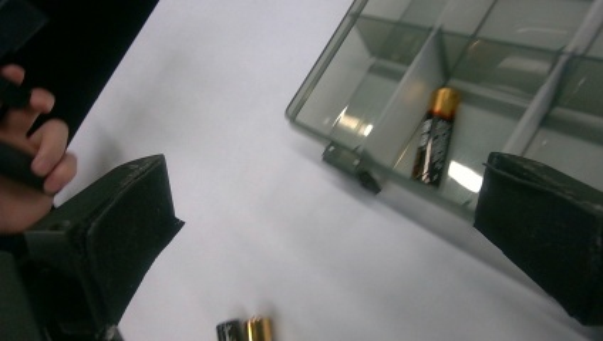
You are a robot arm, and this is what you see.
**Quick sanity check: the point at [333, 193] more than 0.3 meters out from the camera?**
no

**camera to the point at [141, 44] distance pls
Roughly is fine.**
0.36 meters

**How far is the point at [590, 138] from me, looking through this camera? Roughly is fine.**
0.13 meters

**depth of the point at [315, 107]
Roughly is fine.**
0.16 meters

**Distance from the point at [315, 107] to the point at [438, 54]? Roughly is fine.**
0.06 meters

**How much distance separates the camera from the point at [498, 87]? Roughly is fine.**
0.15 meters

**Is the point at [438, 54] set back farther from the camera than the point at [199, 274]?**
no

